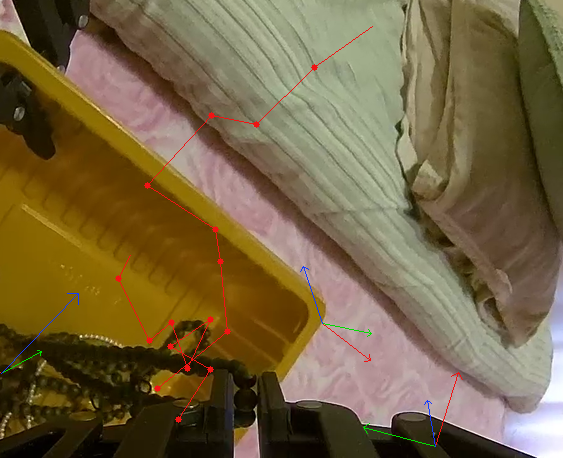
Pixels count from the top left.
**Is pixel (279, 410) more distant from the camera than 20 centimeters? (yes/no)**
No

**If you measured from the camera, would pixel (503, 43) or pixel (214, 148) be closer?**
Pixel (214, 148)

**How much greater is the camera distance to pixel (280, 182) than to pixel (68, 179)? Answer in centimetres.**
22.0 centimeters

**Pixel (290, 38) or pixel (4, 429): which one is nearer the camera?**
Pixel (4, 429)

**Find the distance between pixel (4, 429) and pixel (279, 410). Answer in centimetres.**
20.4 centimeters

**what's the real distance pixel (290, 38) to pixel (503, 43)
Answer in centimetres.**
45.7 centimeters

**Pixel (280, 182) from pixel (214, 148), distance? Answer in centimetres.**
7.3 centimeters

